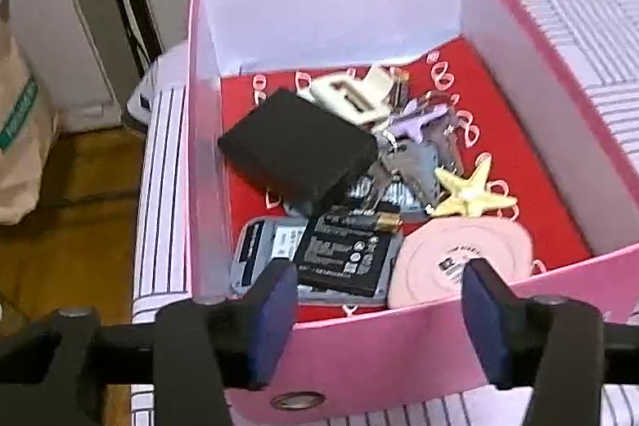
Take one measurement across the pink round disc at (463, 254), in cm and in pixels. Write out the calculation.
Actual size ≈ 7.2 cm
Opposite edges: (395, 267), (531, 242)
Size in pixels = √((531 − 395)² + (267 − 242)²) = 138 px
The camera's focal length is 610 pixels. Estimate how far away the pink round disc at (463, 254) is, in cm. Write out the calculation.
Depth = focal length × actual size / size in pixels = 610 × 7.2 / 138 = 31.8 cm
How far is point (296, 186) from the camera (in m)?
0.345
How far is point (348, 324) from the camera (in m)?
0.214
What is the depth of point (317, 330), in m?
0.213
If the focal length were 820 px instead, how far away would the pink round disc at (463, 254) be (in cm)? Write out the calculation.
Depth = focal length × actual size / size in pixels = 820 × 7.2 / 138 = 42.8 cm
